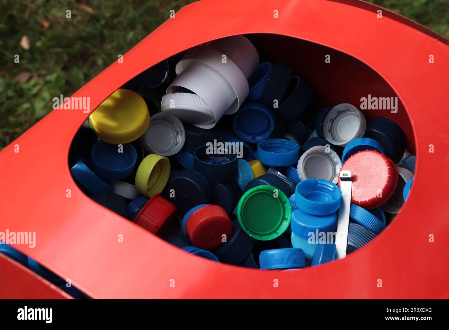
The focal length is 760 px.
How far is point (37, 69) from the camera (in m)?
0.715
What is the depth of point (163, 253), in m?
0.414
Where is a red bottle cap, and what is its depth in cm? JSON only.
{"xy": [371, 178], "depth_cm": 49.8}
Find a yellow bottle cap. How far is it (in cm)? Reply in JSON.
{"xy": [121, 117], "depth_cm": 51.5}
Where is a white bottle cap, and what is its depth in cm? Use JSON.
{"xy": [343, 124], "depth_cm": 55.5}
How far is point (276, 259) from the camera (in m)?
0.469
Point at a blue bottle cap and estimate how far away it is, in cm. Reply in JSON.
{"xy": [282, 258], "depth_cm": 46.8}
